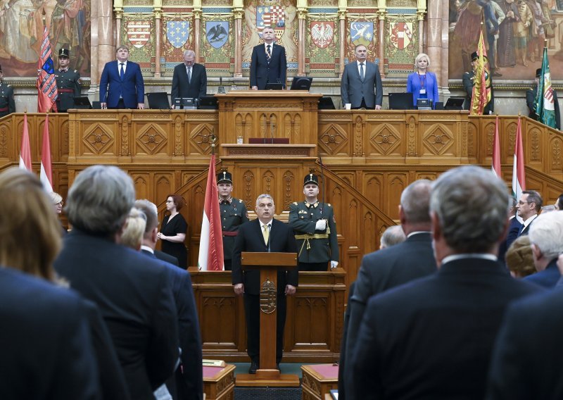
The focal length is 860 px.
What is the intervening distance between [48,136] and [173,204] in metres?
3.53

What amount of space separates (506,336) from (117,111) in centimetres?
1085

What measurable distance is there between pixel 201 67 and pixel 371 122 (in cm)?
286

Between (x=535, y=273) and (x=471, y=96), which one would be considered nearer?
(x=535, y=273)

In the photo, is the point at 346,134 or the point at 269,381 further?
the point at 346,134

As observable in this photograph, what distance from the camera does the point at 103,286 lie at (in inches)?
107

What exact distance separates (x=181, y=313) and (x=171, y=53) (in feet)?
42.5

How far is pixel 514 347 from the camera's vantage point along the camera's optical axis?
188 cm

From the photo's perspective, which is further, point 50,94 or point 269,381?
point 50,94

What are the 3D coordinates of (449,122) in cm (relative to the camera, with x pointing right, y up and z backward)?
(237, 110, -1208)

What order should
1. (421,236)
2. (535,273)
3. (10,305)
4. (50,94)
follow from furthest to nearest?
1. (50,94)
2. (535,273)
3. (421,236)
4. (10,305)

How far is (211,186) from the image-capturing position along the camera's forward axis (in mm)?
9992

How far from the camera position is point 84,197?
107 inches

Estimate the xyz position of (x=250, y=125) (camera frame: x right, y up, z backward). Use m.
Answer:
(-0.42, 1.02, -11.77)

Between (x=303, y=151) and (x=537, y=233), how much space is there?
7358 millimetres

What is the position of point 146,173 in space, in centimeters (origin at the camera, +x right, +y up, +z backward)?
(-192, 37, -1215)

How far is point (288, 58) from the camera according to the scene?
16.2m

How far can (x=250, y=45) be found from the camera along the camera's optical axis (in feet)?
53.2

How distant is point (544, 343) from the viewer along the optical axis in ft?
6.19

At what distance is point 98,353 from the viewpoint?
2.19m

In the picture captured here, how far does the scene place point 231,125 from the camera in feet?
38.5

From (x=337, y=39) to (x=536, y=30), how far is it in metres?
3.82

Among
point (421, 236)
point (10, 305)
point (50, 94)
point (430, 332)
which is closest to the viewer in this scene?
point (10, 305)
